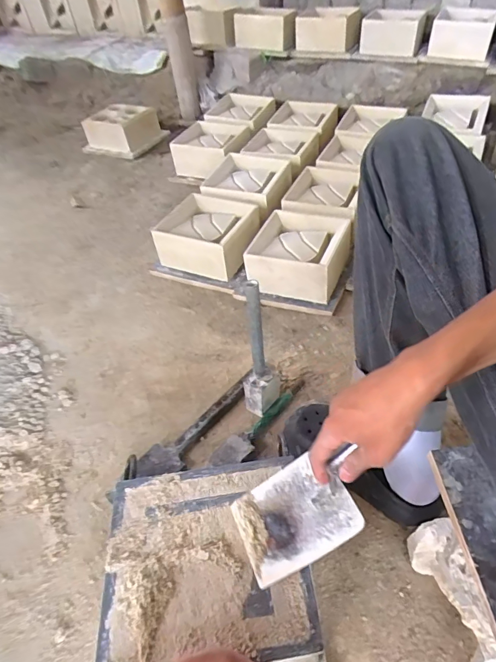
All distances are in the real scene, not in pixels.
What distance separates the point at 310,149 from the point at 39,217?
2.894ft

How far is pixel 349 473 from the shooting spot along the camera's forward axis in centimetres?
37.9

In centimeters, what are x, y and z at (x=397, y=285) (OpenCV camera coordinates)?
(18.3, -5.3, 49.9)

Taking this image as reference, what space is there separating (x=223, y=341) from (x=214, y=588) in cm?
56.9

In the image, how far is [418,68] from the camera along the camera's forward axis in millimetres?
1616

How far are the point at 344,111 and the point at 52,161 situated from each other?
3.679ft

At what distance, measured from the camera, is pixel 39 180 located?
1.578 meters

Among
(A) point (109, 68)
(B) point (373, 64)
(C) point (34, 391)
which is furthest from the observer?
(A) point (109, 68)

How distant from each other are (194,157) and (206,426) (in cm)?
99.9

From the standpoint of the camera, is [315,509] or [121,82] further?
[121,82]

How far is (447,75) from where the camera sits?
1.627 meters

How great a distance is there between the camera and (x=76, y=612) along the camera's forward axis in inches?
21.54

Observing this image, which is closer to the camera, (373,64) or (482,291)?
(482,291)

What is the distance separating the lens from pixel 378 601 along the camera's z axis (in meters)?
0.519

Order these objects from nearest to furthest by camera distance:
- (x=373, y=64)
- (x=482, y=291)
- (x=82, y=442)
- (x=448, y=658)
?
(x=482, y=291)
(x=448, y=658)
(x=82, y=442)
(x=373, y=64)

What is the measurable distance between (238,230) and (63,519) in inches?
29.52

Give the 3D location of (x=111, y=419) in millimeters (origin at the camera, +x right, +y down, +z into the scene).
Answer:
(-263, 176, 816)

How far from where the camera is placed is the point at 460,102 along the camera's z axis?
149.4 cm

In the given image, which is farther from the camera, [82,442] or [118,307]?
[118,307]

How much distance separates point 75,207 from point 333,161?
0.817 meters

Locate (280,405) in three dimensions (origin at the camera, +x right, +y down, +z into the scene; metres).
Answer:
(0.062, 0.142, 0.759)

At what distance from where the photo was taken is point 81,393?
0.871 m

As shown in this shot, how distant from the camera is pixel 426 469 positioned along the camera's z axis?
55.3 cm
